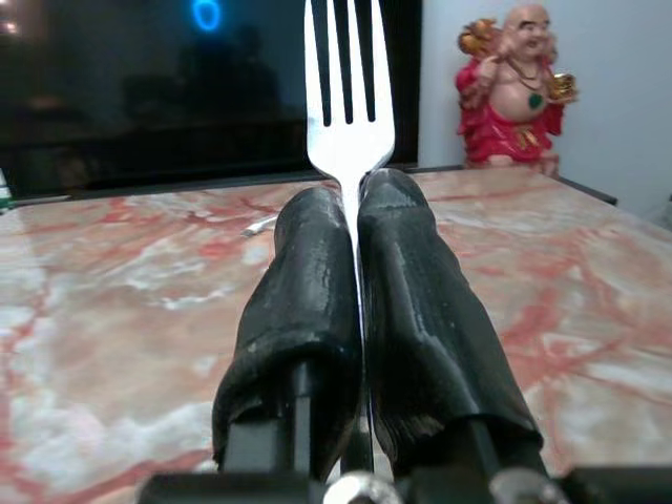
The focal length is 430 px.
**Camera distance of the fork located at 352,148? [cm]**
about 10.4 centimeters

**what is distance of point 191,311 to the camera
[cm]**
about 39.1 centimeters

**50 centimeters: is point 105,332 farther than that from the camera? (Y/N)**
N

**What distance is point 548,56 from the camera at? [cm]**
about 114.6 centimeters

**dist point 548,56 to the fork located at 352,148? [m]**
about 1.300 meters

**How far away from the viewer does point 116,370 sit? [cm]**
about 32.1 centimeters

